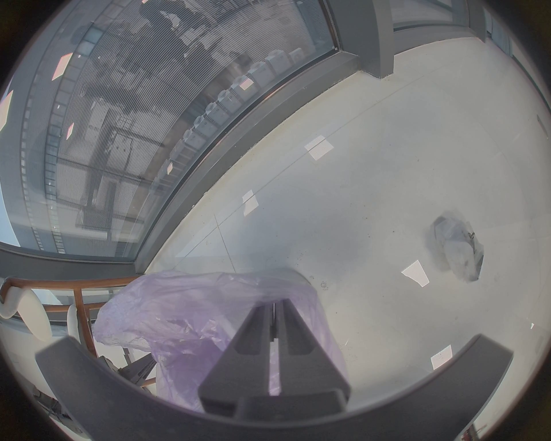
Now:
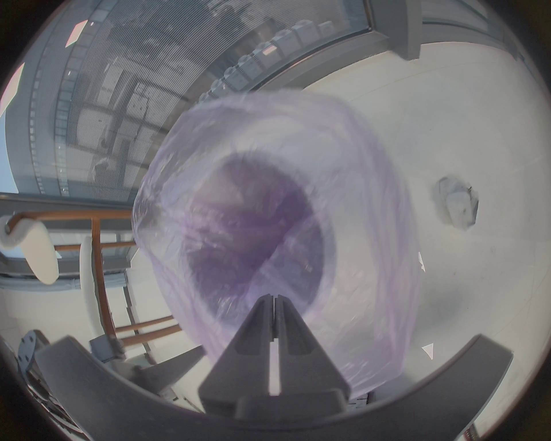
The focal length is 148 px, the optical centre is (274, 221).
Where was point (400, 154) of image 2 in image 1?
[386, 200]
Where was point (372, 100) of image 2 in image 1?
[346, 136]
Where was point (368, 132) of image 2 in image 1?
[346, 178]
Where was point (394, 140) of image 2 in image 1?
[377, 183]
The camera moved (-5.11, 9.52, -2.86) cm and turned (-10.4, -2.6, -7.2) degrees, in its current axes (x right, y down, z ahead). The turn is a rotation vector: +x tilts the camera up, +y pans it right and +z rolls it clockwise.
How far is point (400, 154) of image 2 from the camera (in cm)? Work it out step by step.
In image 1: (386, 200)
Lens distortion: too large to triangulate
Depth by eye: about 25.2 cm
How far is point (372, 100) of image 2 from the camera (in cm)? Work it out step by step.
In image 1: (346, 136)
Lens distortion: too large to triangulate
Depth by eye: about 27.2 cm
